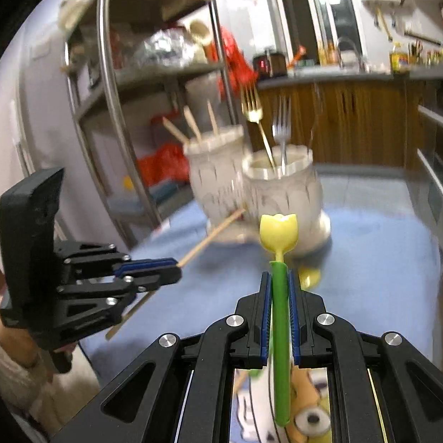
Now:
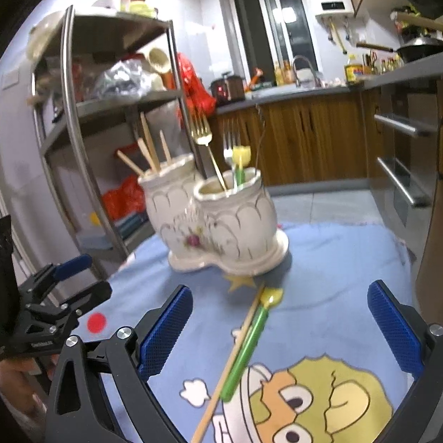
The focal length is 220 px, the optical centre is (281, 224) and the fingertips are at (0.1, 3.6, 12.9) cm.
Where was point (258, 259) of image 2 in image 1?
[302, 240]
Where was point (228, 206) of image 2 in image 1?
[278, 185]
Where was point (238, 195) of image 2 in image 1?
[290, 177]
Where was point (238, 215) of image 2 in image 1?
[288, 195]
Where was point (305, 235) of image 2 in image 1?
[345, 220]
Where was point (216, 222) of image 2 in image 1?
[265, 199]
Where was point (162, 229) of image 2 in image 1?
[205, 200]
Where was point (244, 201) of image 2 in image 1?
[294, 182]
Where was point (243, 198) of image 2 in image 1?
[294, 179]
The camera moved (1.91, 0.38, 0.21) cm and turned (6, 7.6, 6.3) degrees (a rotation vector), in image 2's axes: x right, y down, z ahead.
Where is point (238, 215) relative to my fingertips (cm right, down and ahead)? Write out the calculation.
Same point in image 1: (288, 195)
Lens distortion: small
Without the rotation = (288, 195) rotated by (-6, -7.6, -6.3) degrees = (257, 219)
Parallax in x = 257 − 238 = 19 px
Pixels from centre = 257 − 281 = -24 px
Depth = (focal length × move right − pixels from centre × move ahead) / parallax = (220 × 1.91 − (-24) × 0.21) / 19 = (420.2 − (-5.04)) / 19 = 425.24 / 19 = 22.4 cm
Right of the camera = (x − centre x) × depth / focal length = (238 − 281) × 22.4 / 220 = -4.4 cm
Down from the camera = (y − centre y) × depth / focal length = (215 − 224) × 22.4 / 220 = -0.9 cm
From the fingertips = (right, down, depth) − fingertips = (-4.4, -0.9, 22.4) − (0.1, 3.6, 12.9) = (-4.5, -4.5, 9.5) cm
Between the fingers? no
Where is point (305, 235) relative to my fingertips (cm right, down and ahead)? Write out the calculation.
Same point in image 1: (345, 220)
Lens distortion: too large to triangulate
Depth ≈ 31.6 cm
Right of the camera = (x − centre x) × depth / focal length = (305 − 281) × 31.6 / 220 = 3.4 cm
Down from the camera = (y − centre y) × depth / focal length = (235 − 224) × 31.6 / 220 = 1.6 cm
From the fingertips = (right, down, depth) − fingertips = (3.4, 1.6, 31.6) − (0.1, 3.6, 12.9) = (3.3, -2.0, 18.7) cm
Between the fingers? no
